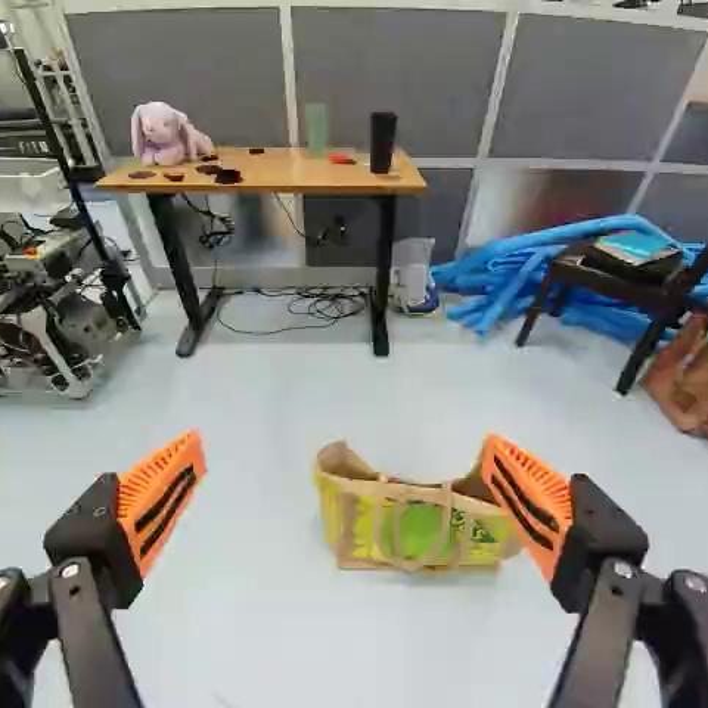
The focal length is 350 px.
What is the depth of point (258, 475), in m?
1.120
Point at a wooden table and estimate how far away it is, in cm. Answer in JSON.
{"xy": [279, 179], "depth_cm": 111.6}
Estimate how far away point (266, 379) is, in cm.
144.1
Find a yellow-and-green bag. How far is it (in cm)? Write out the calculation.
Location: (409, 525)
Edge pixels: (317, 495), (499, 564)
Size in pixels = sqrt((499 - 317)^2 + (564 - 495)^2) = 195 px
Physical size ≈ 47.1 cm
Depth = focal length * physical size / size in pixels = 350 * 47.1 / 195 = 84.5 cm
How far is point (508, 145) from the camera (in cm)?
151.8
